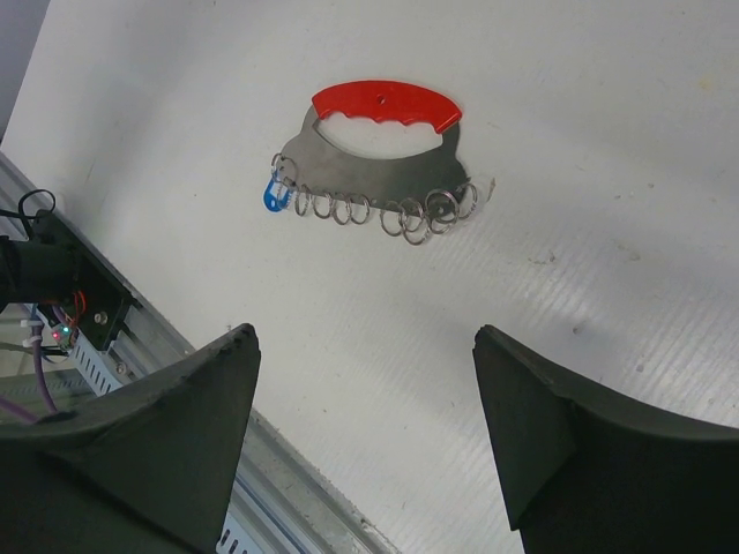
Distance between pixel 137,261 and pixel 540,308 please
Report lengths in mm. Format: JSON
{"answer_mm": 375}
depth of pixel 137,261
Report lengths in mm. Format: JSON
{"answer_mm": 439}
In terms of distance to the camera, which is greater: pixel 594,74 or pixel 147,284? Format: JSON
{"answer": "pixel 147,284"}
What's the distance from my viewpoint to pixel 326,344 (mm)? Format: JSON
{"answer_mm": 331}
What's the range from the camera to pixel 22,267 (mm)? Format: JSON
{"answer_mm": 420}
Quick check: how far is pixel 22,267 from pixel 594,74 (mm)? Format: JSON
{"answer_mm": 498}
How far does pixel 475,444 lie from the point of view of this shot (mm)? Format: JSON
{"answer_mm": 276}
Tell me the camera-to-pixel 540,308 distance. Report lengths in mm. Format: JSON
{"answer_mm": 262}
